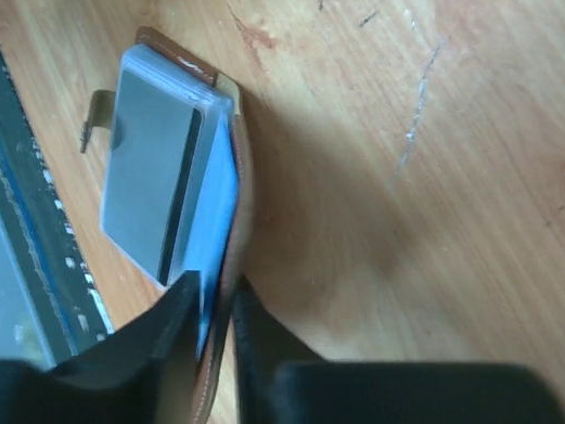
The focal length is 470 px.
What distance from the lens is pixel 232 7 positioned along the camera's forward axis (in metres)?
0.18

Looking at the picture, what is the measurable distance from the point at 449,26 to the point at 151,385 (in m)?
0.12

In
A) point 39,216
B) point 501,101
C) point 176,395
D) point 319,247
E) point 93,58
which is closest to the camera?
point 176,395

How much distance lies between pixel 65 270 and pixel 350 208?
25.1 cm

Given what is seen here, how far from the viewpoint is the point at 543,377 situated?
0.428 feet

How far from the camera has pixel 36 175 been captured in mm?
330

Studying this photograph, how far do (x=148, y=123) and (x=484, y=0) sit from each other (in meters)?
0.13

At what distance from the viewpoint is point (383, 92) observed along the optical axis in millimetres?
145

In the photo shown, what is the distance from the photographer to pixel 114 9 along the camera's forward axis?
229 millimetres

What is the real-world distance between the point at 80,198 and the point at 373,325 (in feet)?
0.69

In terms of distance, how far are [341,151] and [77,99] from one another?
18.8 centimetres

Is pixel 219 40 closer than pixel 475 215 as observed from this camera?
No

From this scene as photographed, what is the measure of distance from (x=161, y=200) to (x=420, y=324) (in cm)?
11.4

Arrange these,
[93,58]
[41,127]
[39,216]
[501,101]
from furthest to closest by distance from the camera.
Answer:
[39,216] → [41,127] → [93,58] → [501,101]

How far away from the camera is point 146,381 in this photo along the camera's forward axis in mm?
64

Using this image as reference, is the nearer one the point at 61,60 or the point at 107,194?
the point at 107,194

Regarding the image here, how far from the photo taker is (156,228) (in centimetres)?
20.4

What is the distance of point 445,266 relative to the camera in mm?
143

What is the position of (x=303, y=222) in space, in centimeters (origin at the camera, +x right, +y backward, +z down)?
(0.7, -17.4, 0.4)

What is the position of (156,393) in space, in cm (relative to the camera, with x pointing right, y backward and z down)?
(-1.9, -6.8, 2.7)

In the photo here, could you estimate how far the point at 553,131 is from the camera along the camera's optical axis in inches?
4.71

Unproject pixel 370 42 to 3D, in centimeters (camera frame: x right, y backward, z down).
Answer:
(2.6, -14.5, -5.1)

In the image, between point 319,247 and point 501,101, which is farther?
point 319,247
